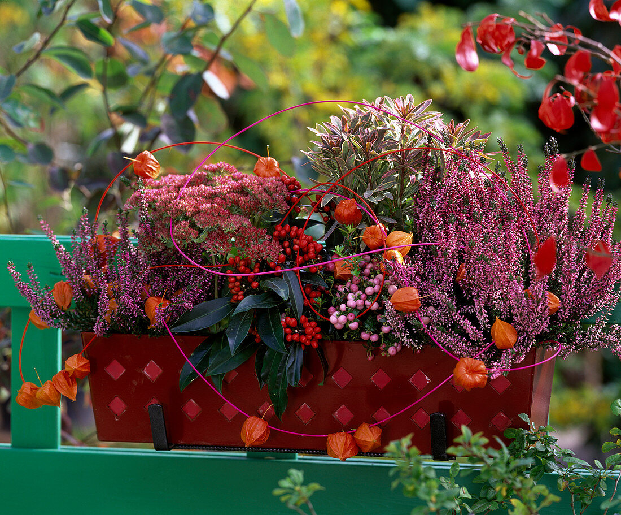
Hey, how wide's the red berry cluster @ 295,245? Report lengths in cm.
It's about 5.7 centimeters across.
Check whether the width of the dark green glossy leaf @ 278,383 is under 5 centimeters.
yes
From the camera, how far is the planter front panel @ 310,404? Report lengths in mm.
Approximately 994 millimeters.
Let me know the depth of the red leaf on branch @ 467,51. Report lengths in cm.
About 83.2 centimeters from the camera.
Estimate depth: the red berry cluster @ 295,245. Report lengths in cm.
Somewhere near 97.4 centimeters.
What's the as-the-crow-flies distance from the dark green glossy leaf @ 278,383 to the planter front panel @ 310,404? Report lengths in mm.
approx 67 millimeters
